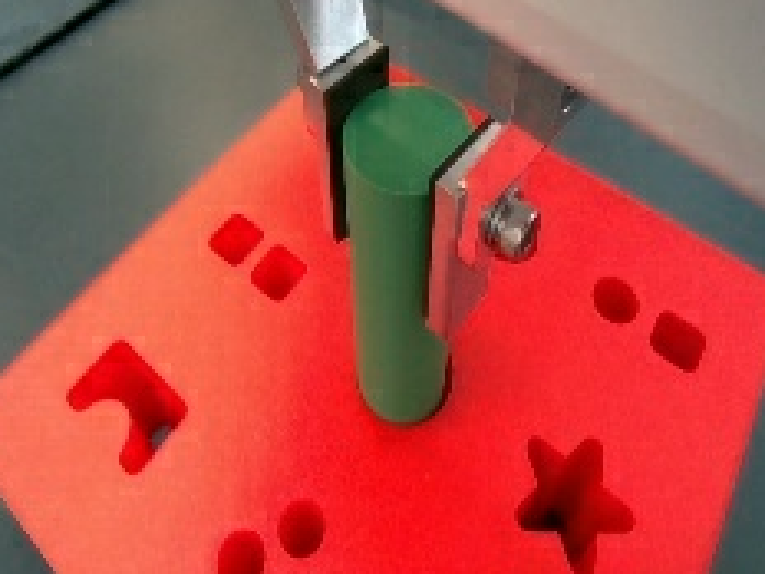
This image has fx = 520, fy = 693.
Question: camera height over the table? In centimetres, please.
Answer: 20.8 cm

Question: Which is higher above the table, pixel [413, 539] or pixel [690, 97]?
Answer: pixel [690, 97]

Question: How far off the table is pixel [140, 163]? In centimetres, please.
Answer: 0.0 cm

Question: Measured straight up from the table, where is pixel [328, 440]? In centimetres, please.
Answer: 5.0 cm

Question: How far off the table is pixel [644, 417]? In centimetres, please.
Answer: 4.9 cm

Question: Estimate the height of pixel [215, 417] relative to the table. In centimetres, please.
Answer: 5.0 cm

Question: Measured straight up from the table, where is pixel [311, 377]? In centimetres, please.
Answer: 5.0 cm

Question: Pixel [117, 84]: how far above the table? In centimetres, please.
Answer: 0.0 cm

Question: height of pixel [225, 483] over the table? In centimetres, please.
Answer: 5.0 cm

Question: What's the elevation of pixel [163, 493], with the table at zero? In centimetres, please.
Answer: 5.0 cm

